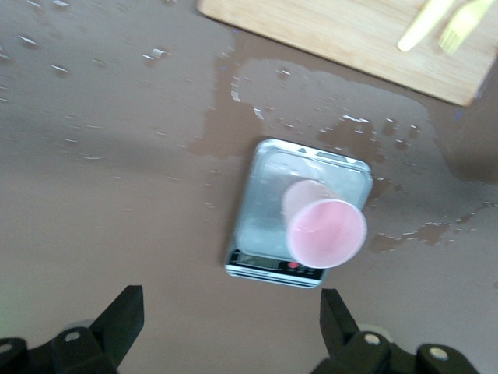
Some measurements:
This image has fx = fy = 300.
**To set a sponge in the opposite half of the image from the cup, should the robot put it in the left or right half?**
left

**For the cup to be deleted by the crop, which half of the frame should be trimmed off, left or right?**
right

